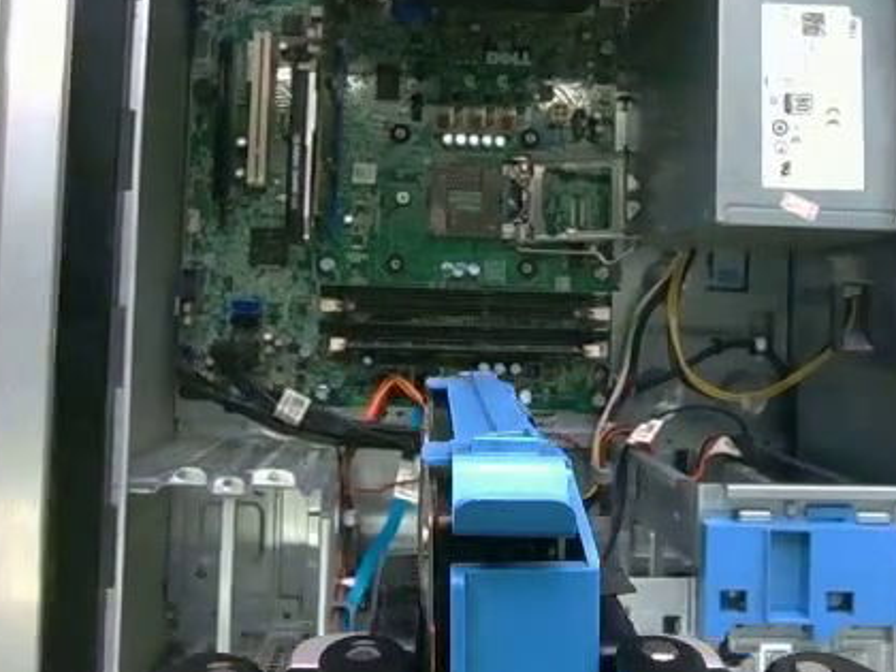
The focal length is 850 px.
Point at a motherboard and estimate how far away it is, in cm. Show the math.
Position in the image: (406, 186)
Edge pixels: (188, 183), (626, 209)
Span in pixels = √((626 − 188)² + (209 − 183)²) = 439 px
Real span ≈ 24.6 cm
Depth = focal length × real span / span in pixels = 850 × 24.6 / 439 = 47.6 cm
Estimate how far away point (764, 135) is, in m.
0.35
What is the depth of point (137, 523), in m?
0.42
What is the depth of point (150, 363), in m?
0.42
